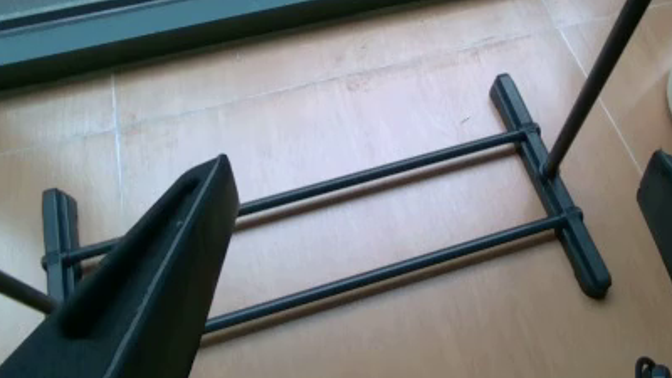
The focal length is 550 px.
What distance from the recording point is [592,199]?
0.846m

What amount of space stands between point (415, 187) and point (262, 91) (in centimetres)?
33.4

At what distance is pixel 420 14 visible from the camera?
1.069 m

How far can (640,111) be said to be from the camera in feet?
2.997

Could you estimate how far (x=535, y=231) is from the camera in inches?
31.84

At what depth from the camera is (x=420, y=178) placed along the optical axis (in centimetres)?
89.3

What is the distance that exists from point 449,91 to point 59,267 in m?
0.680

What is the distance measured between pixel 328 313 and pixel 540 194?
38.2 cm

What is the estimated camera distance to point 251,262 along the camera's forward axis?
0.858 metres

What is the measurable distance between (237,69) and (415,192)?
1.345 feet

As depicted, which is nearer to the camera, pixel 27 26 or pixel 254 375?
pixel 254 375

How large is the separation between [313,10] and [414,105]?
0.278m

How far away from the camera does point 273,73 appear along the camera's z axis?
102.6 centimetres

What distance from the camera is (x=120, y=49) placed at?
40.93 inches

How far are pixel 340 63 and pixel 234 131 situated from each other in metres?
0.233

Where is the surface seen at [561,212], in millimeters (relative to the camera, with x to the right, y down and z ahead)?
(350, 36, 813)

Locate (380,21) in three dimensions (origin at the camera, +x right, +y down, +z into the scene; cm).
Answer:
(8.9, -32.7, 106.6)

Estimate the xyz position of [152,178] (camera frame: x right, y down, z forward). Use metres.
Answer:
(-0.297, -0.016, 0.939)

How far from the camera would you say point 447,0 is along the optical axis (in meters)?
1.081

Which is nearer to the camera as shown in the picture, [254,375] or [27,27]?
[254,375]
